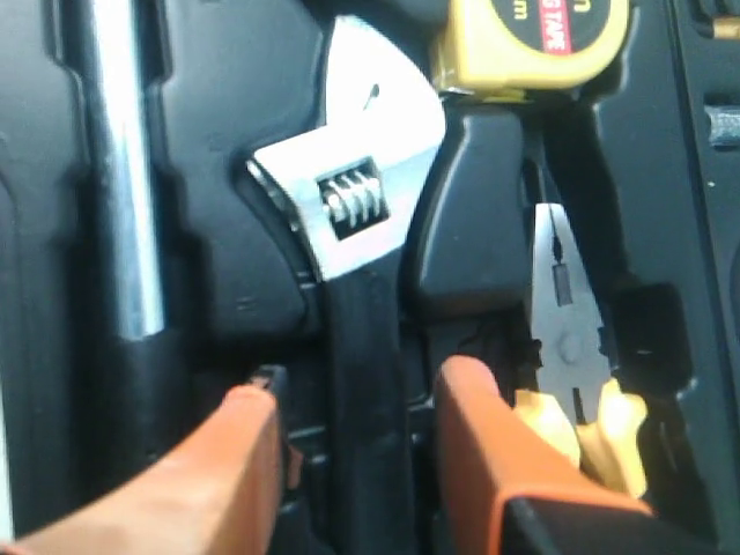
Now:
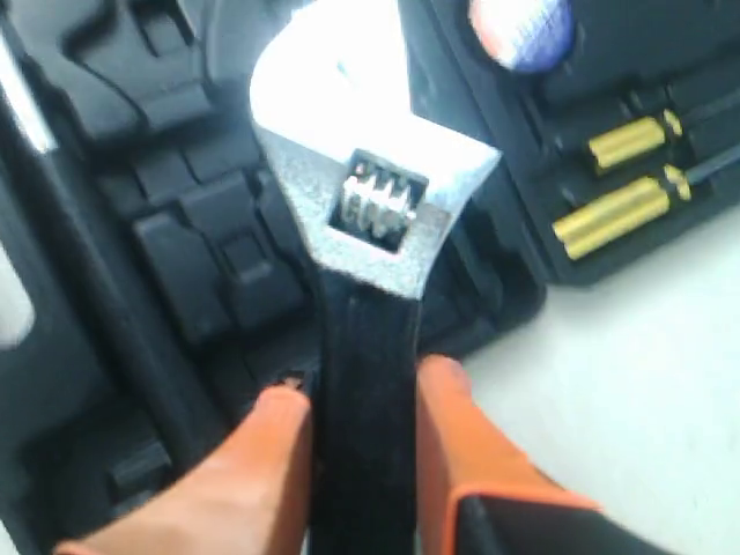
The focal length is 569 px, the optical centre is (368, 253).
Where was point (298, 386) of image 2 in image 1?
on the gripper
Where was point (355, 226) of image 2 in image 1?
moved
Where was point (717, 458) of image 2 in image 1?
out of view
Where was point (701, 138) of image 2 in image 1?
out of view
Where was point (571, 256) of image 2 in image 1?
out of view
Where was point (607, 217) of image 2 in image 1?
out of view
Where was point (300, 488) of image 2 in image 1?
on the gripper
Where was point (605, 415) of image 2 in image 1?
out of view
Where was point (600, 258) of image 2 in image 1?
out of view
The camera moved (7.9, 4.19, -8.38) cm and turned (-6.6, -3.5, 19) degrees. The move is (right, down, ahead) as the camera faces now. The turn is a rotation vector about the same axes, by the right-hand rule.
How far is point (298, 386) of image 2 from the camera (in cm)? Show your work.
Match in image 1: it moves with the camera, so can't triangulate
Estimated depth ~ 10.3 cm
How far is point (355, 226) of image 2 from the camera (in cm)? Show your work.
Match in image 1: it moved, so can't triangulate
Estimated depth ~ 11.6 cm
